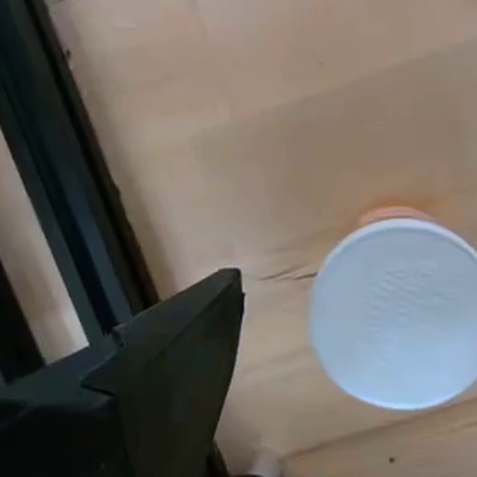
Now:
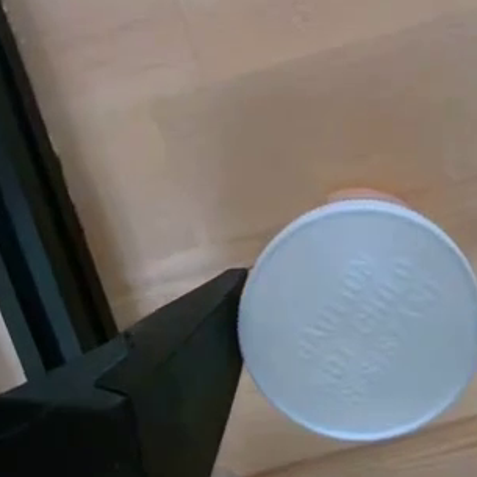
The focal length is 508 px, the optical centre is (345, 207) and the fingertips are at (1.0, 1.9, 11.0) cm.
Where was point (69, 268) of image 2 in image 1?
[131, 278]
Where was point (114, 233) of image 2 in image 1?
[167, 248]
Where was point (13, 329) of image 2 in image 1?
[88, 332]
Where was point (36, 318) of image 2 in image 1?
[107, 322]
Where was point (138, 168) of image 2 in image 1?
[185, 193]
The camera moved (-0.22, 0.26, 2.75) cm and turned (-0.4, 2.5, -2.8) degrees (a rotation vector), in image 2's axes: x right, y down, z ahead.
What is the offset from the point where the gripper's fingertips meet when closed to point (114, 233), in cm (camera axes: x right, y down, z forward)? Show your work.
In image 1: (167, 248)
Lens distortion: small
Corrected for the turn = (167, 248) rotated by (0.4, -2.5, 2.8) degrees = (140, 236)
Parallax in x = 140 - 114 = 26 px
Pixels from centre = 140 - 345 = -205 px
Depth = (focal length × move right - pixels from centre × move ahead) / parallax = (508 × (-0.22) - (-205) × 2.75) / 26 = (-111.76 - (-563.75)) / 26 = 451.99 / 26 = 17.4 cm
Right of the camera = (x - centre x) × depth / focal length = (114 - 345) × 17.4 / 508 = -7.9 cm
Down from the camera = (y - centre y) × depth / focal length = (233 - 207) × 17.4 / 508 = 0.9 cm
Offset = (right, down, depth) - fingertips = (-7.9, 0.9, 17.4) - (1.0, 1.9, 11.0) = (-8.9, -1.0, 6.4) cm
Between the fingers? no
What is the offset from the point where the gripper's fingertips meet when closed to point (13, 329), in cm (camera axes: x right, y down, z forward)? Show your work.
In image 1: (88, 332)
Lens distortion: small
Corrected for the turn = (88, 332) rotated by (0.4, -2.5, 2.8) degrees = (54, 318)
Parallax in x = 54 - 13 = 41 px
Pixels from centre = 54 - 345 = -291 px
Depth = (focal length × move right - pixels from centre × move ahead) / parallax = (508 × (-0.22) - (-291) × 2.75) / 41 = (-111.76 - (-800.25)) / 41 = 688.49 / 41 = 16.8 cm
Right of the camera = (x - centre x) × depth / focal length = (13 - 345) × 16.8 / 508 = -11.0 cm
Down from the camera = (y - centre y) × depth / focal length = (329 - 207) × 16.8 / 508 = 4.0 cm
Offset = (right, down, depth) - fingertips = (-11.0, 4.0, 16.8) - (1.0, 1.9, 11.0) = (-12.0, 2.1, 5.8) cm
Between the fingers? no
